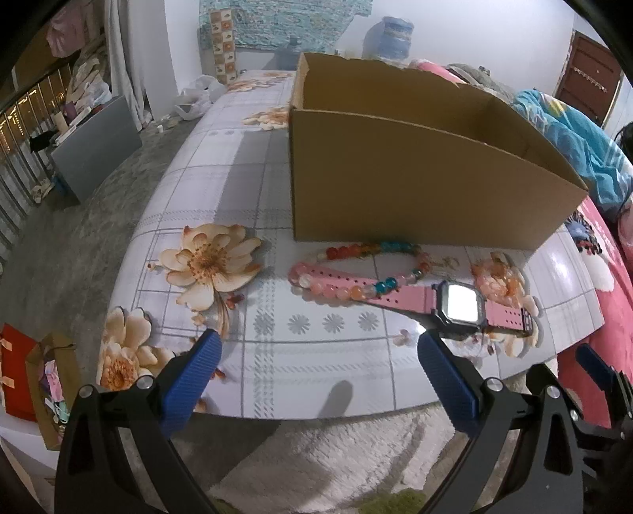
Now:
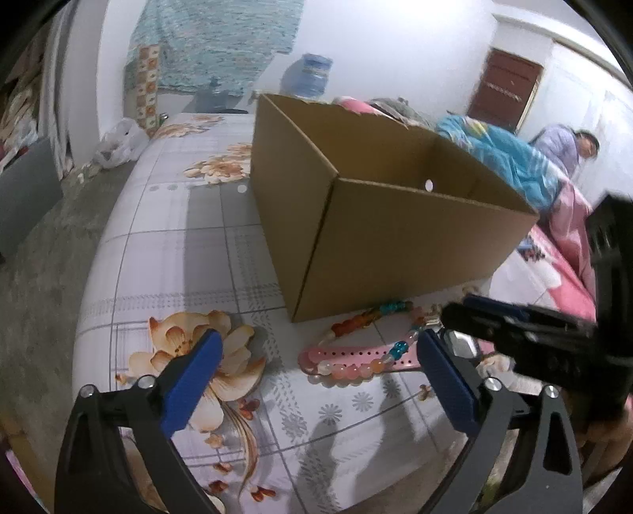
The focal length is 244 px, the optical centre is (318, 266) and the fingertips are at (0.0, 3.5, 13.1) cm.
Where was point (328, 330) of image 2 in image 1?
[322, 251]
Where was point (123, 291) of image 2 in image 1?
[170, 208]
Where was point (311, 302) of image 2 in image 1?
[306, 222]
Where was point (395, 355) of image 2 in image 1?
[378, 288]
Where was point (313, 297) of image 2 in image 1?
[307, 220]
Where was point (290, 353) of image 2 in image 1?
[284, 265]
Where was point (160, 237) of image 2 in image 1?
[210, 170]
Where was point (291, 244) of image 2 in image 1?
[293, 170]
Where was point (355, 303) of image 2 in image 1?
[358, 236]
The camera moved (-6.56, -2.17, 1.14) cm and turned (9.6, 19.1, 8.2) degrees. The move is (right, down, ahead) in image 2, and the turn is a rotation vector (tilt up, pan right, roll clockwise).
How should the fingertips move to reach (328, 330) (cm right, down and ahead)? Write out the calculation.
In image 1: (322, 251)
Lens distortion: small
Without the rotation = (322, 251) rotated by (-9.6, -19.1, -8.2) degrees = (239, 298)
Disparity in x = 239 − 328 = -89 px
Pixels from centre = 239 − 318 = -79 px
Depth = (focal length × move right − pixels from centre × move ahead) / disparity = (244 × (-6.56) − (-79) × 1.14) / (-89) = (-1600.64 − (-90.06)) / (-89) = -1510.58 / (-89) = 17.0 cm
Right of the camera = (x − centre x) × depth / focal length = (328 − 318) × 17.0 / 244 = 0.7 cm
Down from the camera = (y − centre y) × depth / focal length = (330 − 266) × 17.0 / 244 = 4.5 cm
From the fingertips = (right, down, depth) − fingertips = (0.7, 4.5, 17.0) − (0.0, 3.5, 13.1) = (0.7, 1.0, 3.9) cm
If I closed now, would that point be between the fingertips? no
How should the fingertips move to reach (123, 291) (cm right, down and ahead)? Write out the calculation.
In image 1: (170, 208)
Lens distortion: too large to triangulate
Depth by eye ≈ 14.4 cm
Right of the camera ≈ -15.1 cm
Down from the camera ≈ 1.9 cm
From the fingertips = (right, down, depth) − fingertips = (-15.1, 1.9, 14.4) − (0.0, 3.5, 13.1) = (-15.1, -1.6, 1.3) cm
If I closed now, would that point be between the fingertips? no
